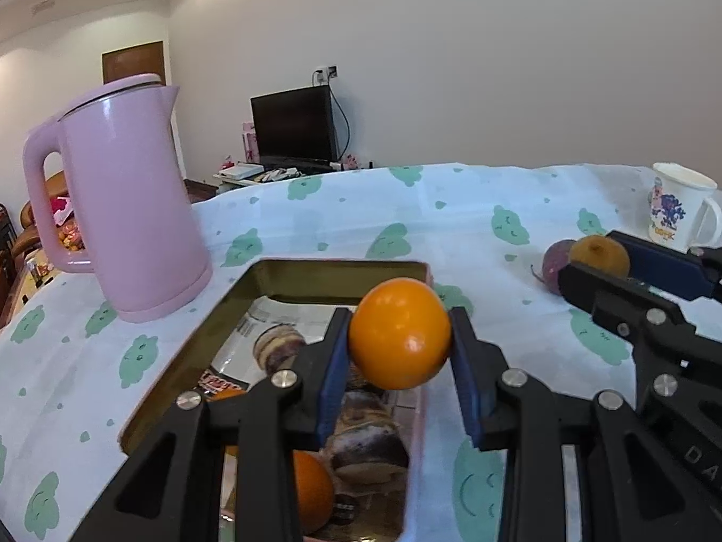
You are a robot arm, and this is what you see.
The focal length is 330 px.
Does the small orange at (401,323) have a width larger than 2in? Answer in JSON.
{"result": false}

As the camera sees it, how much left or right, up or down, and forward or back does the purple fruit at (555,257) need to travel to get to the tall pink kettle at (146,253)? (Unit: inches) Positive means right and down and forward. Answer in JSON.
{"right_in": -14.4, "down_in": -0.1, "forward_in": -0.7}

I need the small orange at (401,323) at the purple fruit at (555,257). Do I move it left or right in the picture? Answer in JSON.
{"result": "right"}

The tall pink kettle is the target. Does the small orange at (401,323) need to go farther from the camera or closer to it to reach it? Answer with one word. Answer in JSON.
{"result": "farther"}

